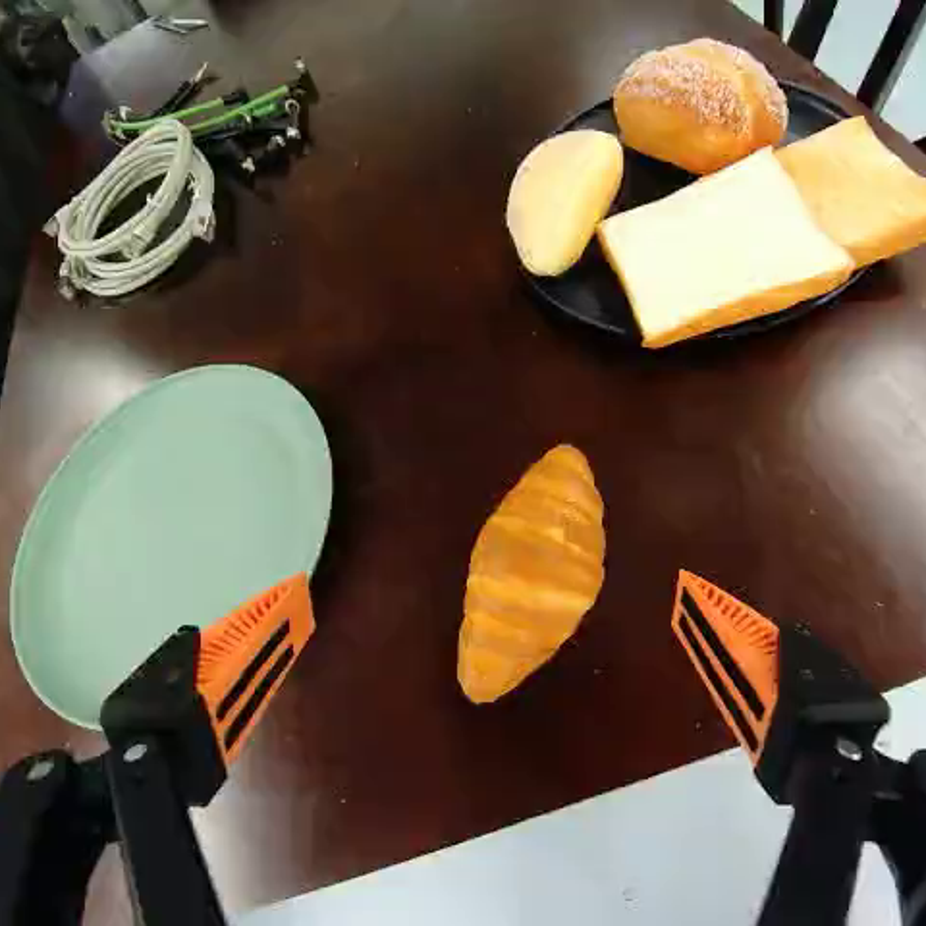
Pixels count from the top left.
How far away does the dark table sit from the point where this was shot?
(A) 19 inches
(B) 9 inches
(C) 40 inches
B
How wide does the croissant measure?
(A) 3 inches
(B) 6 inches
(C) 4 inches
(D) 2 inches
A
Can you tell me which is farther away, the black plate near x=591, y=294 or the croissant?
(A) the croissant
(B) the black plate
B
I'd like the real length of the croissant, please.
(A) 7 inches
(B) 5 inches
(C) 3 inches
B
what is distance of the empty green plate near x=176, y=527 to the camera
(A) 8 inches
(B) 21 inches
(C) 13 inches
C
